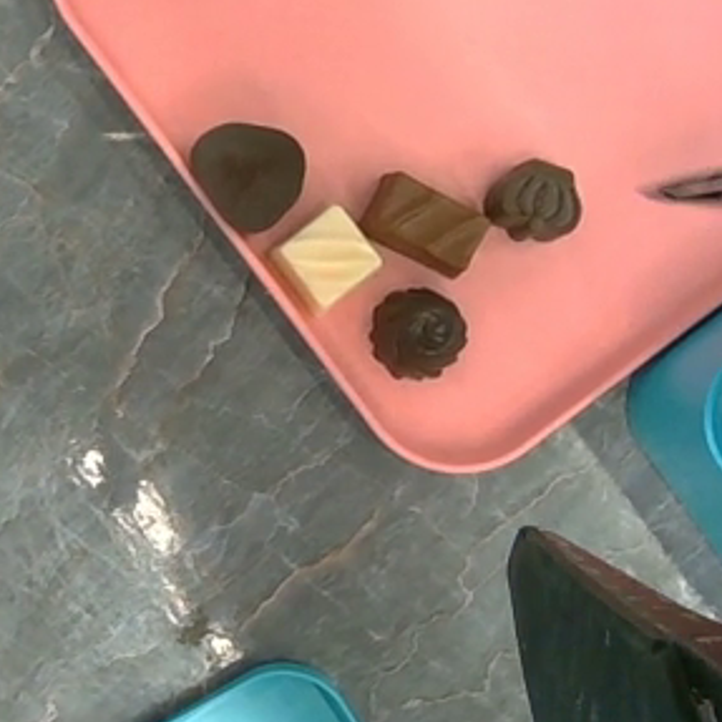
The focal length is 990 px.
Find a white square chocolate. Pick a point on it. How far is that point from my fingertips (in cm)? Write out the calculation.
Where the fingertips would meet: at (227, 555), depth: about 14.9 cm
White square chocolate: at (328, 257), depth: about 29.5 cm
Ahead = object depth - fingertip depth = 29.5 - 14.9 = 14.6 cm
Right of the fingertips: about 2.9 cm
Down from the fingertips: about -7.0 cm
Straight-line distance = sqrt(ahead^2 + right^2 + down^2) = sqrt(14.6^2 + 2.9^2 + (-7.0)^2) = 16.4 cm
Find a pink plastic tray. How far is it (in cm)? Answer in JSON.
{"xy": [451, 1], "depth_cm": 30.5}
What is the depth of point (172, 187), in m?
0.310
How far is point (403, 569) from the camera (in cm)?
32.2
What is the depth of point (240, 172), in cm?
28.9
